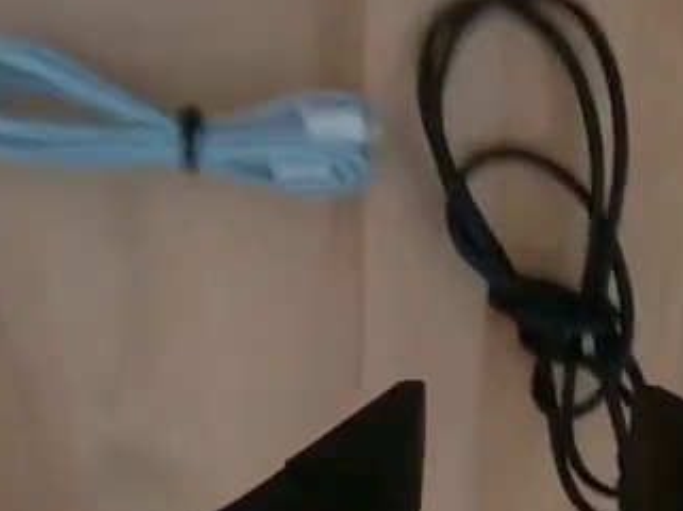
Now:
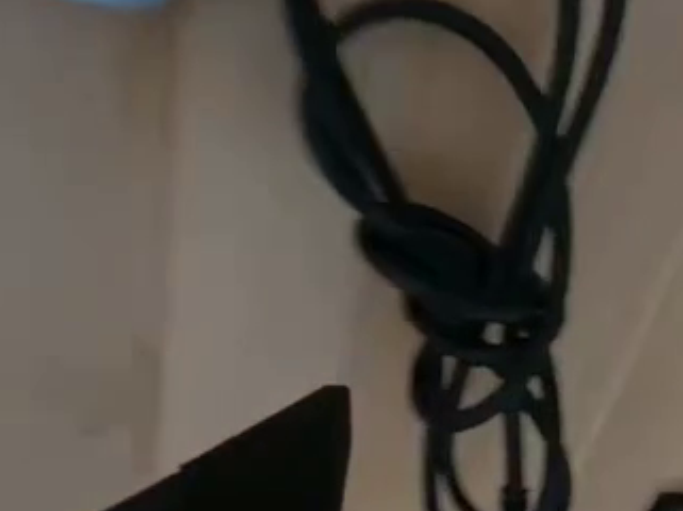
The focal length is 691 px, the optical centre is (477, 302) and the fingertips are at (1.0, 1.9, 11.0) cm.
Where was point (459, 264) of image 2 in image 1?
[557, 305]
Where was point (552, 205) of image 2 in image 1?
[611, 256]
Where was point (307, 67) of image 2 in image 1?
[448, 194]
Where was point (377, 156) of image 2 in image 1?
[494, 240]
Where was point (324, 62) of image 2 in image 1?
[458, 188]
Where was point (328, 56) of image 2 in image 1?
[460, 184]
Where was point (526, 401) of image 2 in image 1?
[621, 391]
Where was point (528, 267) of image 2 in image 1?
[604, 296]
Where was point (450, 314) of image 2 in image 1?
[555, 335]
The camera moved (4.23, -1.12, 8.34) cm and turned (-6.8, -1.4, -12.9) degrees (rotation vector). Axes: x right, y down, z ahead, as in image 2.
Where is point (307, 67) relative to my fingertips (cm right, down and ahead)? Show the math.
Match in image 1: (448, 194)
Lens distortion: small
Corrected for the turn = (448, 194) rotated by (6.8, 1.4, 12.9) degrees = (499, 107)
Disparity in x = 499 - 307 = 192 px
Pixels from centre = 499 - 477 = 22 px
Depth = (focal length · move right - pixels from centre · move ahead) / disparity = (691 · 4.23 - 22 · 8.34) / 192 = (2922.93 - 183.48) / 192 = 2739.45 / 192 = 14.3 cm
Right of the camera = (x - centre x) · depth / focal length = (307 - 477) · 14.3 / 691 = -3.5 cm
Down from the camera = (y - centre y) · depth / focal length = (67 - 302) · 14.3 / 691 = -4.9 cm
From the fingertips = (right, down, depth) - fingertips = (-3.5, -4.9, 14.3) - (1.0, 1.9, 11.0) = (-4.5, -6.8, 3.3) cm
Would the fingertips close on that exact spot? no
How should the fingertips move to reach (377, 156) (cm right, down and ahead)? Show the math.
Match in image 1: (494, 240)
Lens distortion: small
Corrected for the turn = (494, 240) rotated by (6.8, 1.4, 12.9) degrees = (534, 164)
Disparity in x = 534 - 377 = 157 px
Pixels from centre = 534 - 477 = 57 px
Depth = (focal length · move right - pixels from centre · move ahead) / disparity = (691 · 4.23 - 57 · 8.34) / 157 = (2922.93 - 475.38) / 157 = 2447.55 / 157 = 15.6 cm
Right of the camera = (x - centre x) · depth / focal length = (377 - 477) · 15.6 / 691 = -2.3 cm
Down from the camera = (y - centre y) · depth / focal length = (156 - 302) · 15.6 / 691 = -3.3 cm
From the fingertips = (right, down, depth) - fingertips = (-2.3, -3.3, 15.6) - (1.0, 1.9, 11.0) = (-3.3, -5.2, 4.6) cm
Would the fingertips close on that exact spot? no
